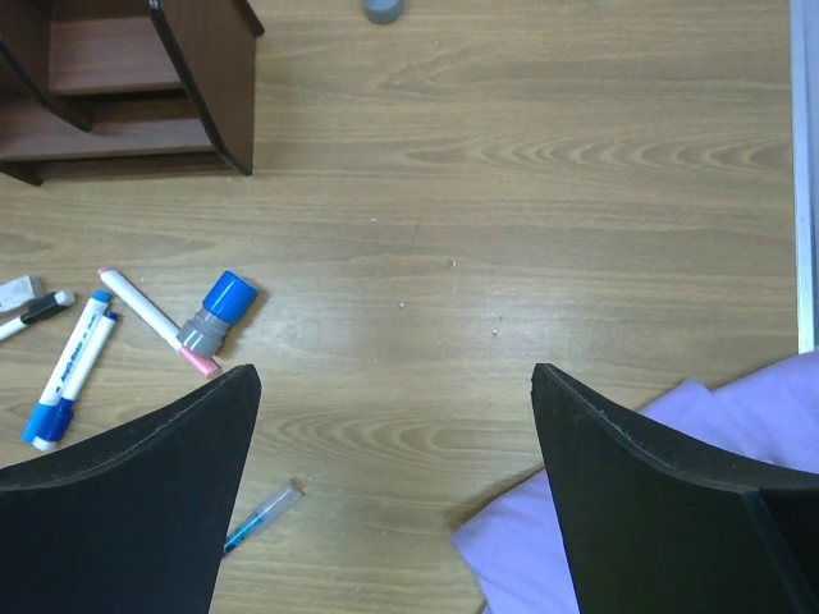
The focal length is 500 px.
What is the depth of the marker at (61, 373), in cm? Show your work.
Real span ~ 12.3 cm
Endpoints: (26, 441), (104, 292)
Span in pixels = sqrt((104 - 26)**2 + (441 - 292)**2) = 168 px
Depth = focal length * real span / span in pixels = 500 * 12.3 / 168 = 36.6 cm
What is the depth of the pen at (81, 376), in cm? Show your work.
Real span ~ 11.3 cm
Endpoints: (41, 449), (117, 313)
Span in pixels = sqrt((117 - 41)**2 + (449 - 313)**2) = 156 px
Depth = focal length * real span / span in pixels = 500 * 11.3 / 156 = 36.2 cm
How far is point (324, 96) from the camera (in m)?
0.399
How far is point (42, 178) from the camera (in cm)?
40.7
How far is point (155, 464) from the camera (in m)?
0.091
